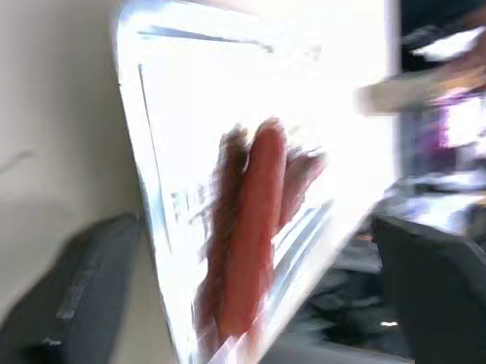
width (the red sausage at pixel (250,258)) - 0.6in
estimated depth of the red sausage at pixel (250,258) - 5.3in
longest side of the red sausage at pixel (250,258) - 3.2in
